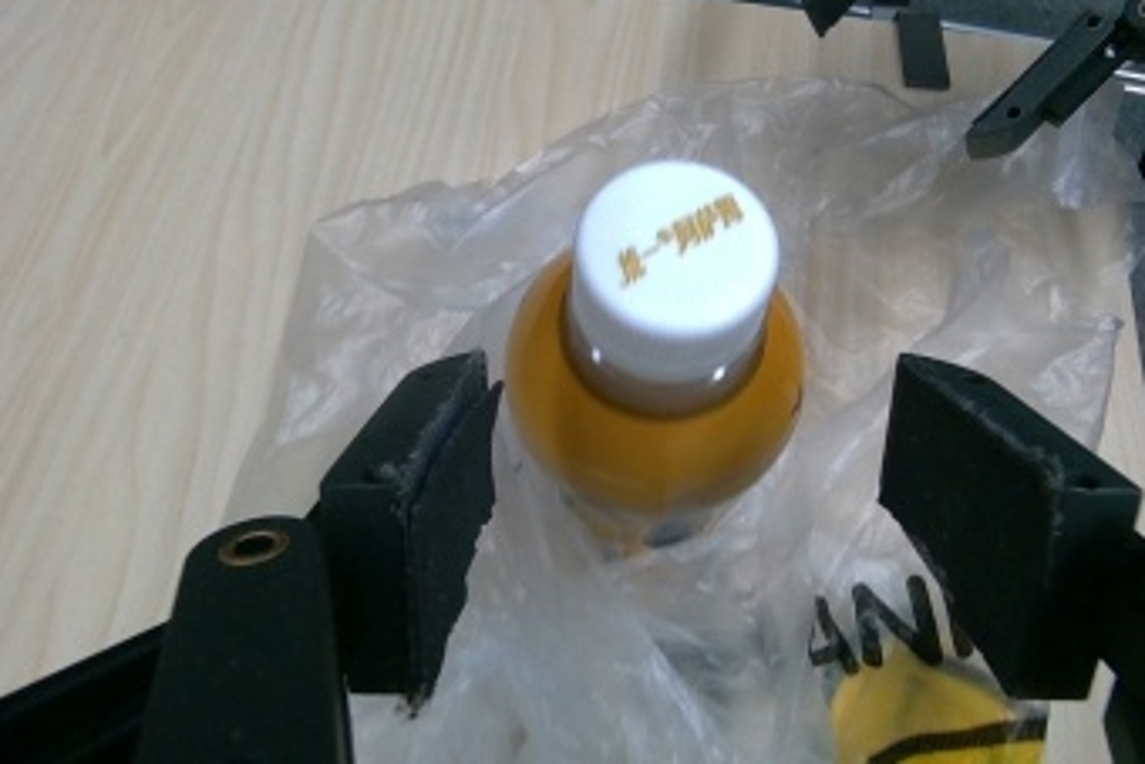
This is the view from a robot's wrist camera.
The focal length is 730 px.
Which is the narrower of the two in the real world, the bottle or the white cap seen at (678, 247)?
The white cap
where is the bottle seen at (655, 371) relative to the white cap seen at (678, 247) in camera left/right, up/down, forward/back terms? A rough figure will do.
Left by 3 millimeters / down by 18 millimeters / forward by 7 millimeters
